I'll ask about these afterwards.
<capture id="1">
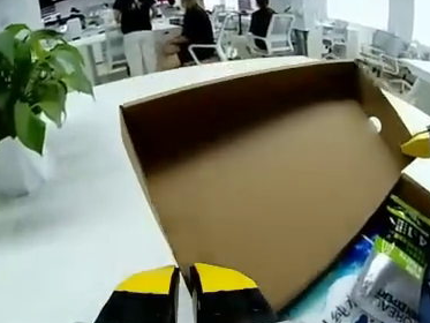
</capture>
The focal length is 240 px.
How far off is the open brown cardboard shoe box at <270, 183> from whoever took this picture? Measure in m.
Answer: In camera coordinates, the open brown cardboard shoe box at <270, 183> has a depth of 0.188 m.
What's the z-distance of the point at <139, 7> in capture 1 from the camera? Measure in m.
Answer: The estimated depth of the point at <139, 7> in capture 1 from the camera is 2.110 m.
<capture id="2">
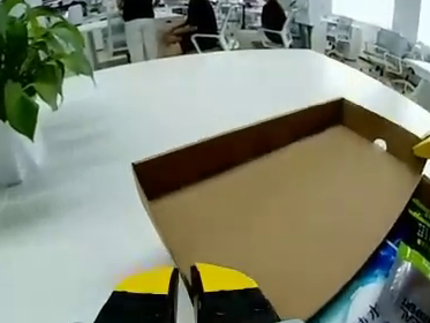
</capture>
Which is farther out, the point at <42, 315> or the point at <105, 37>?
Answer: Comparing how far the point at <42, 315> and the point at <105, 37> are from the camera, the farther is the point at <105, 37>.
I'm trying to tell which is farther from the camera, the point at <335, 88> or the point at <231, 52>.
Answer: Of the two, the point at <335, 88> and the point at <231, 52>, the farther is the point at <231, 52>.
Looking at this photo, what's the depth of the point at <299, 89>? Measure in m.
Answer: The range from the camera to the point at <299, 89> is 0.626 m.
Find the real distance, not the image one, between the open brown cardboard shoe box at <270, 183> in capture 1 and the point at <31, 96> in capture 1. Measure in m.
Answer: The real-world distance between the open brown cardboard shoe box at <270, 183> in capture 1 and the point at <31, 96> in capture 1 is approximately 0.341 m.
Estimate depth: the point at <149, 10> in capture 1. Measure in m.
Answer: The camera sees the point at <149, 10> in capture 1 at a depth of 2.215 m.
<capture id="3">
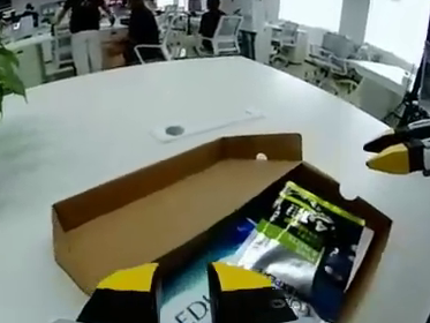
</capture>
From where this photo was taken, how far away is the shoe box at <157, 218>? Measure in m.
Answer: The range from the camera to the shoe box at <157, 218> is 0.260 m.
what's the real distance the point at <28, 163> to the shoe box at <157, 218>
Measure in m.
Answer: The real-world distance between the point at <28, 163> and the shoe box at <157, 218> is approximately 0.331 m.
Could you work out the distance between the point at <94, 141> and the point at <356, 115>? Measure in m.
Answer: Going straight from the point at <94, 141> to the point at <356, 115> covers 0.793 m.
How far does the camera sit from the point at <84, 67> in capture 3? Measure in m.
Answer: As far as I can tell, the point at <84, 67> in capture 3 is 2.317 m from the camera.
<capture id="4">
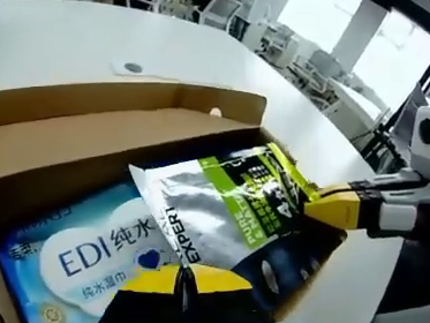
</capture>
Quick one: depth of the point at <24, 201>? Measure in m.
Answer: The distance between the lens and the point at <24, 201> is 0.122 m.
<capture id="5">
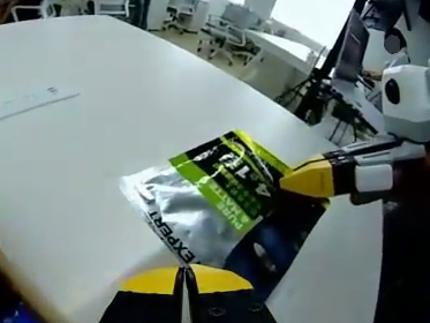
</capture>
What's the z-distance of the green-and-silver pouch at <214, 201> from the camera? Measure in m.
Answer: The green-and-silver pouch at <214, 201> has a depth from the camera of 0.164 m.
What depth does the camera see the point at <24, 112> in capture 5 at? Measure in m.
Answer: Looking through the camera, the point at <24, 112> in capture 5 is about 0.271 m away.
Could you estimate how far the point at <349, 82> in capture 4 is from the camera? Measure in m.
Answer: From the lens, the point at <349, 82> in capture 4 is about 3.970 m away.
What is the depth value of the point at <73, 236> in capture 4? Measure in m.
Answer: Along the camera's viewing axis, the point at <73, 236> in capture 4 is 0.144 m out.
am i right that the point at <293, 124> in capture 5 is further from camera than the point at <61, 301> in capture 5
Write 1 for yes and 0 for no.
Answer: 1
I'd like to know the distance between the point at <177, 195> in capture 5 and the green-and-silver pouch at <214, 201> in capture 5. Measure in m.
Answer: The distance separating the point at <177, 195> in capture 5 and the green-and-silver pouch at <214, 201> in capture 5 is roughly 0.026 m.
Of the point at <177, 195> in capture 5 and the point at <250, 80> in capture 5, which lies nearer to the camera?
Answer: The point at <177, 195> in capture 5 and the point at <250, 80> in capture 5 differ in depth, and the closer of them is the point at <177, 195> in capture 5.
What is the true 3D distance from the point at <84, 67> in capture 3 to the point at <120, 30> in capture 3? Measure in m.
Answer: From the point at <84, 67> in capture 3 to the point at <120, 30> in capture 3 it is 0.621 m.
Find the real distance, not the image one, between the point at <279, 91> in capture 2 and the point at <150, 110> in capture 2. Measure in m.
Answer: As the crow flies, the point at <279, 91> in capture 2 to the point at <150, 110> in capture 2 is 0.330 m.
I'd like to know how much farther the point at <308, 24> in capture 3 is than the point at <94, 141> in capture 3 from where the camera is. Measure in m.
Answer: Taking the point at <94, 141> in capture 3 as the reference, the point at <308, 24> in capture 3 is farther away by 4.153 m.
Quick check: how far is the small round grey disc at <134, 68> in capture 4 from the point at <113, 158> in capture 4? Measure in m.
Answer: The direct distance between the small round grey disc at <134, 68> in capture 4 and the point at <113, 158> in capture 4 works out to 0.343 m.
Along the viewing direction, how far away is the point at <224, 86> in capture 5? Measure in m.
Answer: The distance between the lens and the point at <224, 86> in capture 5 is 0.582 m.
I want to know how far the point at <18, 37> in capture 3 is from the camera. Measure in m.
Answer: As far as I can tell, the point at <18, 37> in capture 3 is 3.100 m from the camera.
